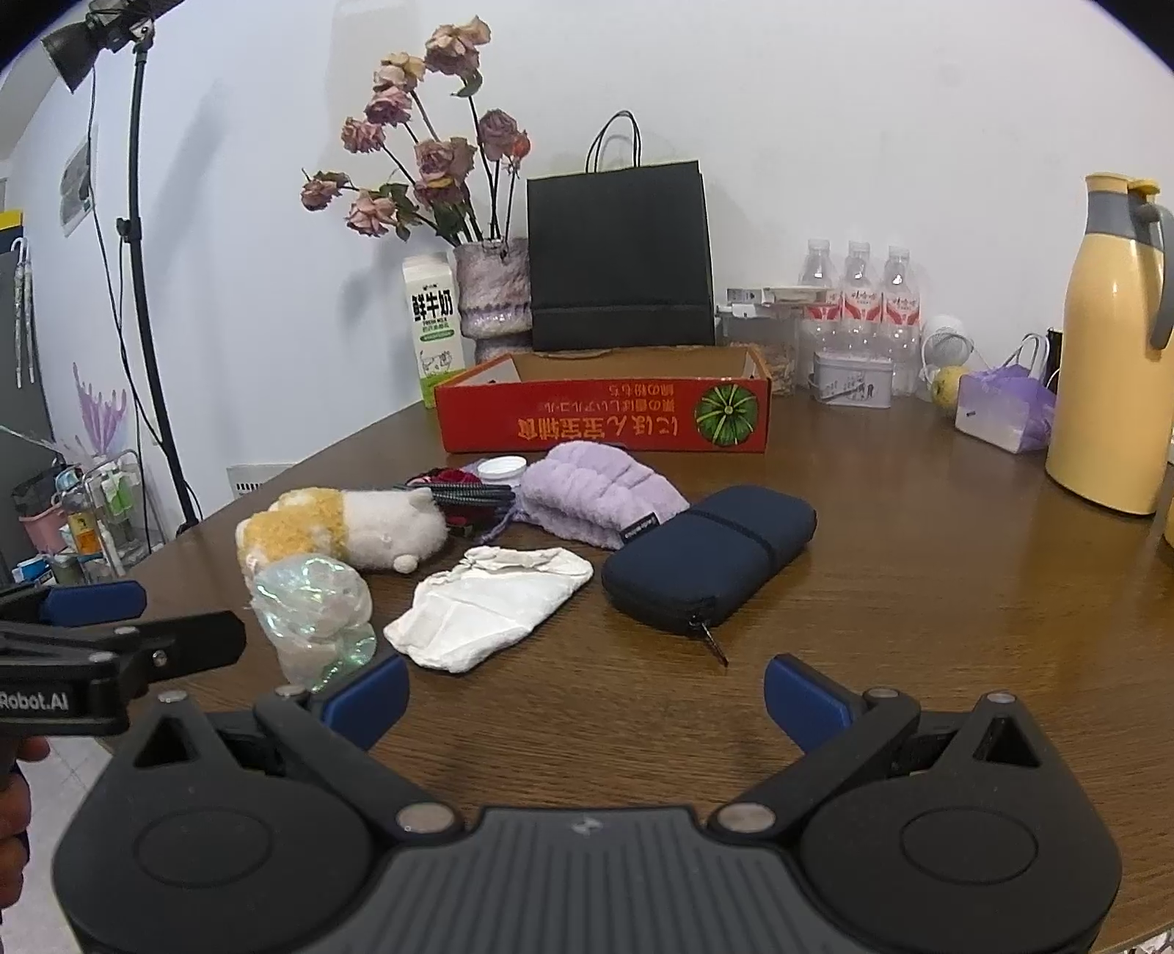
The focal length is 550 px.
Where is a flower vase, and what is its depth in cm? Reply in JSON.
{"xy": [491, 269], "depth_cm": 72.0}
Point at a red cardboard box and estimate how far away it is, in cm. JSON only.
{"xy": [637, 398], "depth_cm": 49.0}
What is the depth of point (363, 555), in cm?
31.5
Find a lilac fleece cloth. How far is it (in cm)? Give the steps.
Position in the image: (585, 492)
Endpoints: (592, 544), (615, 447)
Size in pixels = √((615 − 592)² + (544 − 447)²) = 100 px
Real size ≈ 6.5 cm
Depth = focal length × real size ÷ size in pixels = 550 × 6.5 ÷ 100 = 35.8 cm
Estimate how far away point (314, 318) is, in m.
0.976
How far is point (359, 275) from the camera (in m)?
0.909
